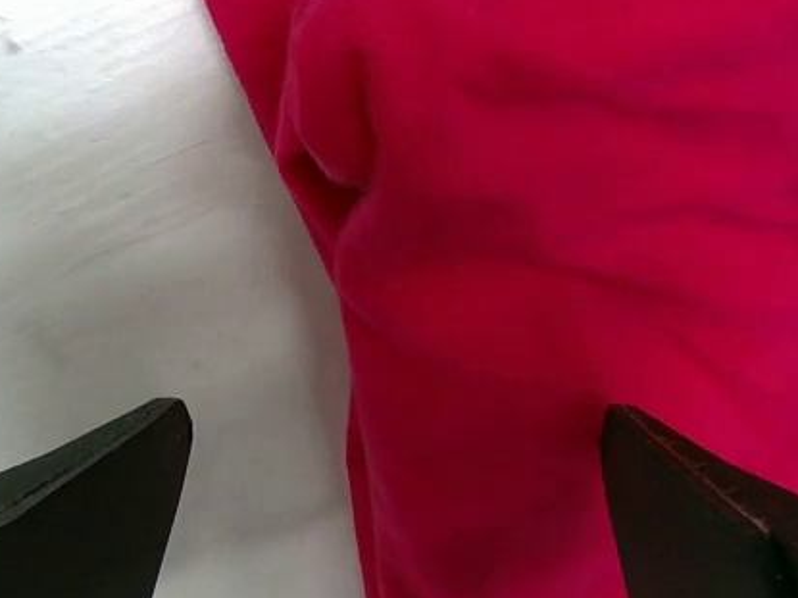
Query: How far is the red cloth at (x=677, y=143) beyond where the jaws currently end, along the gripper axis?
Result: 4.1 centimeters.
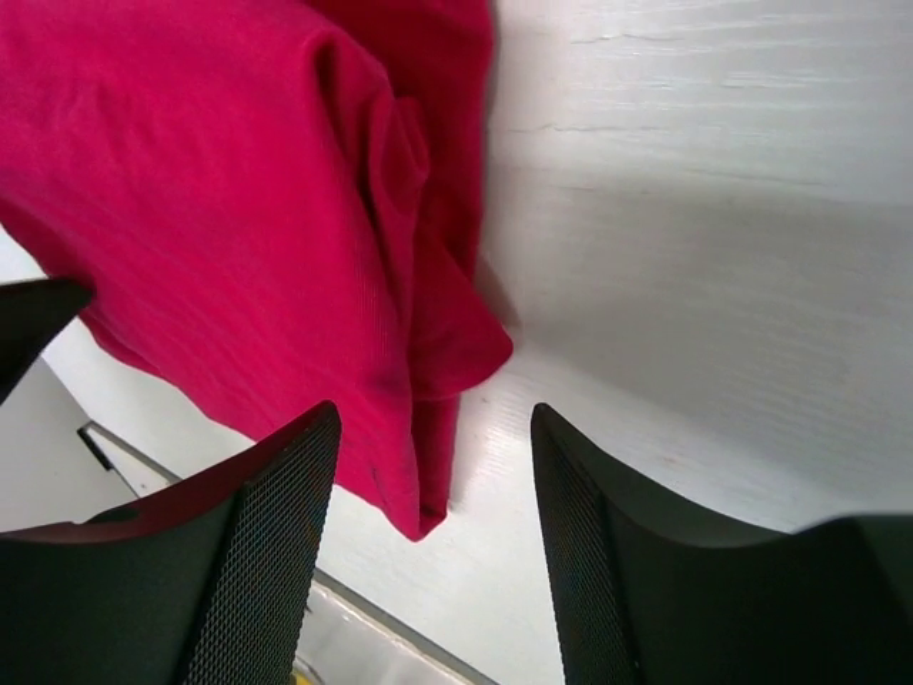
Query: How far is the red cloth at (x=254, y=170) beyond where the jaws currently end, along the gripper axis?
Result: 2.8 centimeters.
